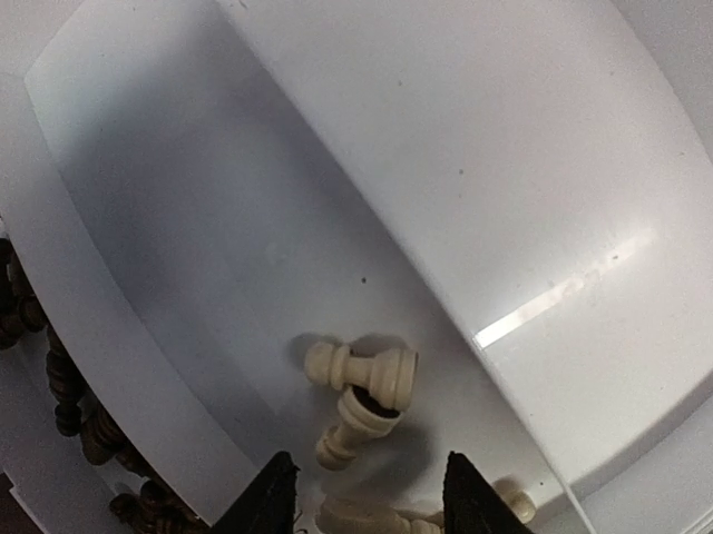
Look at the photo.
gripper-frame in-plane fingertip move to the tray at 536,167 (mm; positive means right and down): (42, -77)
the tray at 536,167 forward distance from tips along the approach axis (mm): 29
